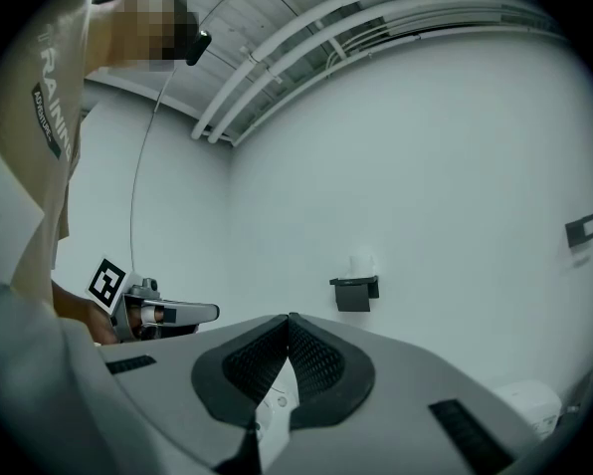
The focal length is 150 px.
Question: Camera-to-point column 393, row 246 range?
Answer: 0.543 m

Question: Which is the far one, point column 262, row 140 or point column 401, row 145?
Answer: point column 262, row 140

Question: How much distance separates the camera from point column 270, row 193?
Answer: 1.028 m

Question: Which lies at a shorter distance from the camera: point column 227, row 177 or point column 252, row 230?
Answer: point column 252, row 230

Question: please estimate depth for point column 372, row 300
Answer: 0.559 m

